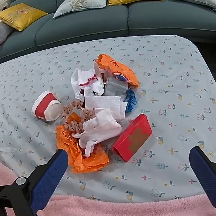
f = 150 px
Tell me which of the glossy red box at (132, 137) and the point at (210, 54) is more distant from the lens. The point at (210, 54).
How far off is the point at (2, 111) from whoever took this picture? 46.7 centimetres.
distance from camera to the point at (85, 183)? 28.6 centimetres.
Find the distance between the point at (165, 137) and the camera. 30.8 centimetres.
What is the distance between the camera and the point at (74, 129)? 32.8 centimetres.
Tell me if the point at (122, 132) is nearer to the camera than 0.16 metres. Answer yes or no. No.
